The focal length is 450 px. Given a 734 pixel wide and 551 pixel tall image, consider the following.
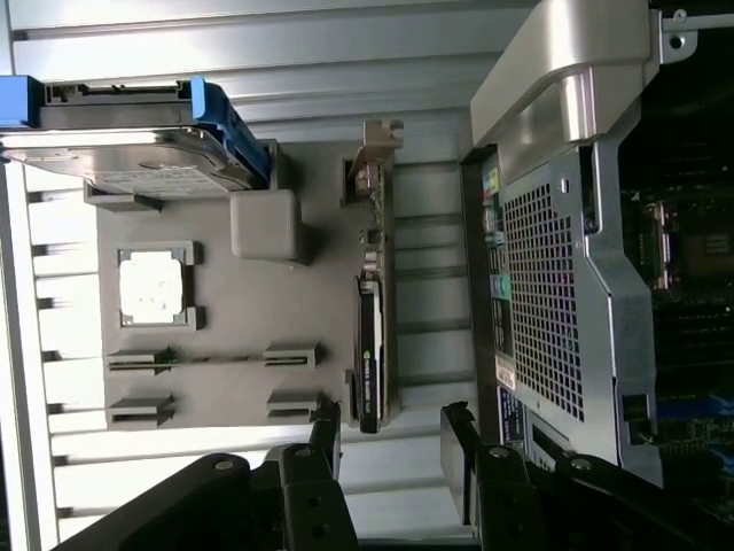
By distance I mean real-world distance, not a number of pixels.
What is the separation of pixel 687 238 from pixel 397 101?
0.232 meters

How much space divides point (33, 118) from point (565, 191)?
224 millimetres

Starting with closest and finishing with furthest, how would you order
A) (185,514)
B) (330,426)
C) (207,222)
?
(185,514), (330,426), (207,222)

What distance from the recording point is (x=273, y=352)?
0.311m

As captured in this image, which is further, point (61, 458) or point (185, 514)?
point (61, 458)

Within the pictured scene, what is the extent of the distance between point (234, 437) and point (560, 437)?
0.229m

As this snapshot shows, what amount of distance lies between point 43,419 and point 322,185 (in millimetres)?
276

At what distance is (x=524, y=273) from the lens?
25.7 centimetres

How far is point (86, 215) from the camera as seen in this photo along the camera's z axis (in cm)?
33.4

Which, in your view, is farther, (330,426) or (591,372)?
(591,372)

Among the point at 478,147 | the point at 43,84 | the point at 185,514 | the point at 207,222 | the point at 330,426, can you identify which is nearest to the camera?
the point at 185,514

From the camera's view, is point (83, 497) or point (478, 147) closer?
point (478, 147)

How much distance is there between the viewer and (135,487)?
1.119 feet

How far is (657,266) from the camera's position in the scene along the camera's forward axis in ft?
1.055

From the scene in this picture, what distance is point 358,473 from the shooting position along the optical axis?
0.341 meters

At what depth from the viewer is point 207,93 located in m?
0.172

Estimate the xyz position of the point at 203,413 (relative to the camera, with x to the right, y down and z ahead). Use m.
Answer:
(-0.120, 0.098, 0.333)

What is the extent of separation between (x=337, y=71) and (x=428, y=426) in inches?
10.82

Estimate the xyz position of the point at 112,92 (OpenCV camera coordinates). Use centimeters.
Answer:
(-10.2, -7.6, 18.1)

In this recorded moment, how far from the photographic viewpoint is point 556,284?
8.47 inches

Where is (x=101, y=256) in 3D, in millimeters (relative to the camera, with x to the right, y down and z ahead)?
(-194, -18, 328)

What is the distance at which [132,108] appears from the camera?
18.1cm

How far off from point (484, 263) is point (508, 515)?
0.253m
